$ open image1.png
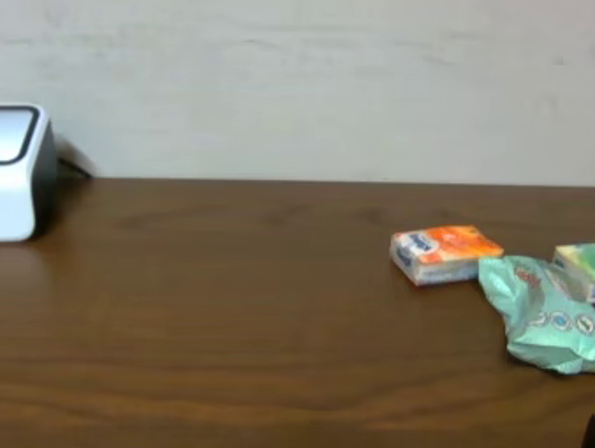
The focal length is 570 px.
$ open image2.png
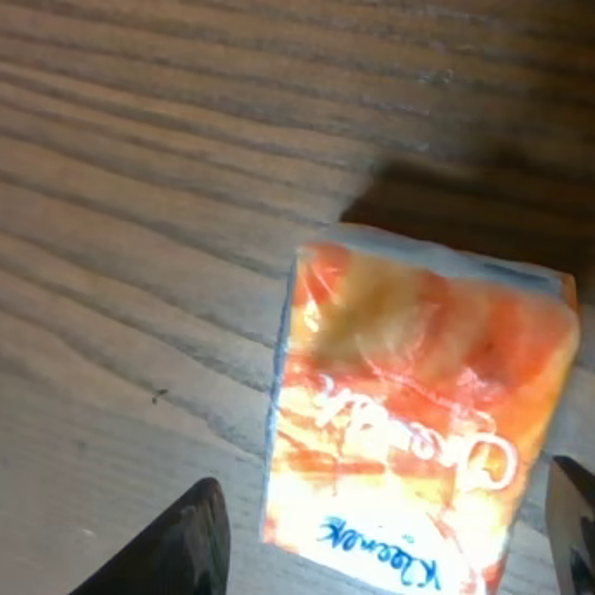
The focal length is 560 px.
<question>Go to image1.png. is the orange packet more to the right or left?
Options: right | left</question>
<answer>right</answer>
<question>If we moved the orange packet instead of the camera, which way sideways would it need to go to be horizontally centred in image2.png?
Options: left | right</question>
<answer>left</answer>
